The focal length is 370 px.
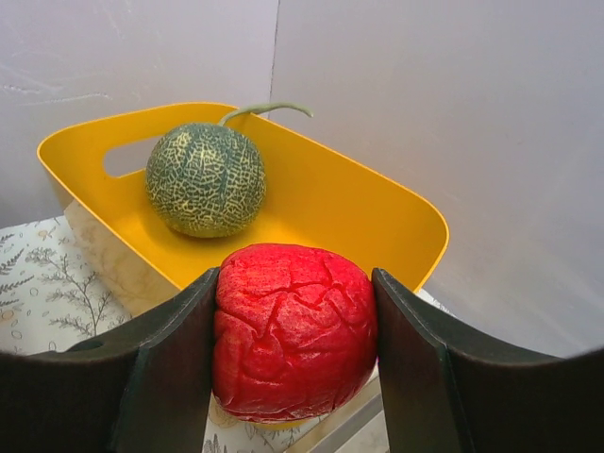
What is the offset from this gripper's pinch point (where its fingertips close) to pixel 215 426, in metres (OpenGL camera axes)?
(-0.059, -0.117, -0.106)

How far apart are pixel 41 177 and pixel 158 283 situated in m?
0.292

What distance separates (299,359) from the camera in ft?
0.365

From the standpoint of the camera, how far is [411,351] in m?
0.096

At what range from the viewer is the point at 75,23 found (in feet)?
1.137

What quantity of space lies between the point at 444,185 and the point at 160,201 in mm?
267

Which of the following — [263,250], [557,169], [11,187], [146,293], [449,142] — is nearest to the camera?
[263,250]

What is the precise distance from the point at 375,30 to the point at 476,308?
0.967 ft

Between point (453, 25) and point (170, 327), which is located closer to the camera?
point (170, 327)

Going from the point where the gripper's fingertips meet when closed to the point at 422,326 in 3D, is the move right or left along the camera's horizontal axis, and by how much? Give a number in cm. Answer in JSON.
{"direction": "right", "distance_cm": 3.1}

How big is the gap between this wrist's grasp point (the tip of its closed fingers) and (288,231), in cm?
27.3

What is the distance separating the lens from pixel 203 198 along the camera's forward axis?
12.90 inches

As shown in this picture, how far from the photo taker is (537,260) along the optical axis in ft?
1.018

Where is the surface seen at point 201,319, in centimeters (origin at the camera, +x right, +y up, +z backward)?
(-3.0, -2.7, -11.2)

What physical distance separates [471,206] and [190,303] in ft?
1.006

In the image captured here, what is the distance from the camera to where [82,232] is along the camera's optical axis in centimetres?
28.3

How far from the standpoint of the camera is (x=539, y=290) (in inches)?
12.40

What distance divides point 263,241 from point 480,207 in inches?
8.70

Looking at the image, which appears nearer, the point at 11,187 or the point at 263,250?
the point at 263,250

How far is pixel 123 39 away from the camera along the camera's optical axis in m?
0.378

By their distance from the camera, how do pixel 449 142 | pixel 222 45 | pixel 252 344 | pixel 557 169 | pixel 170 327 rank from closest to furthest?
pixel 170 327 → pixel 252 344 → pixel 557 169 → pixel 449 142 → pixel 222 45

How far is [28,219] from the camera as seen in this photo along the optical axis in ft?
1.364

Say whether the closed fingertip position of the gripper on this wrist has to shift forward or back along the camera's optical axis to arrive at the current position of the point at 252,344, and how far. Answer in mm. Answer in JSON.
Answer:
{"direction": "back", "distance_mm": 38}

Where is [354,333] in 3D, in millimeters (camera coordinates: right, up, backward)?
(17, -33, -119)

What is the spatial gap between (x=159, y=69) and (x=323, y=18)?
0.195m

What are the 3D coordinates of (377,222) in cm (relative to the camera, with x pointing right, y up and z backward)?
(7.0, 0.8, -34.5)

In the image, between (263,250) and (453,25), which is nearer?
(263,250)
